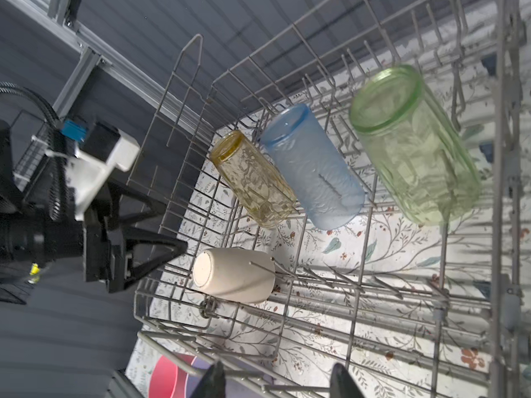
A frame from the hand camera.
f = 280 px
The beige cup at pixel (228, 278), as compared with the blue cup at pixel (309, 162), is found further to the left in the image.
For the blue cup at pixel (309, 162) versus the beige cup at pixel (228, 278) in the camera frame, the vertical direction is up.
